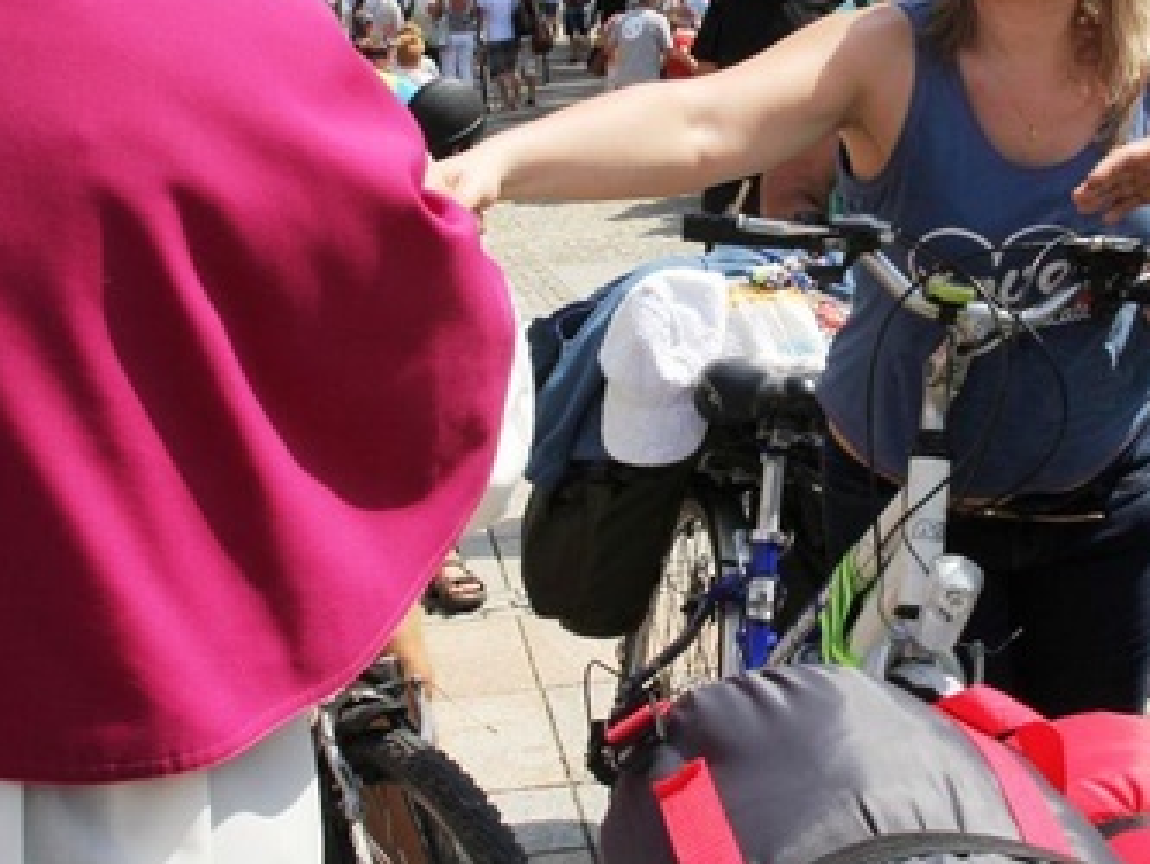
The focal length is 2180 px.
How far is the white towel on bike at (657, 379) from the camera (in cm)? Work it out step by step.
Edges: (668, 267), (657, 467)
Physical size ≈ 36.1 cm
Size in the image = √((668 - 657)² + (467 - 267)²) = 200 px
Depth = focal length · physical size / size in the image = 2180 · 36.1 / 200 = 393.5 cm
